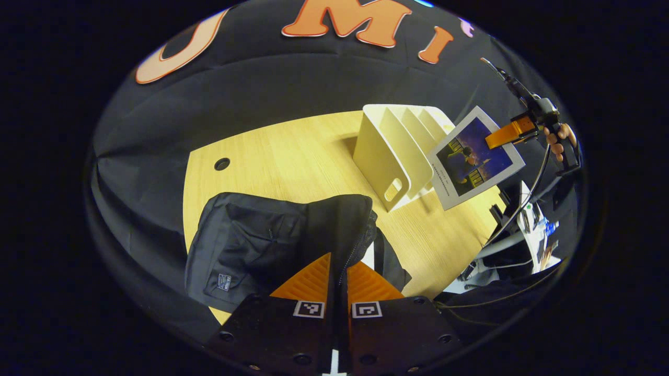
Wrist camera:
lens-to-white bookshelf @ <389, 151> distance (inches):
13
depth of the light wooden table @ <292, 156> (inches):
20
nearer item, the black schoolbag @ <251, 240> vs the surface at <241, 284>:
surface at <241, 284>
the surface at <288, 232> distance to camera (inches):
12
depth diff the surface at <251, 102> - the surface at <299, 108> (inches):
-5
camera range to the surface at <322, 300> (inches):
3
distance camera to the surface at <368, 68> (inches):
17
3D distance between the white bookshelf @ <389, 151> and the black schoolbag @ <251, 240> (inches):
14
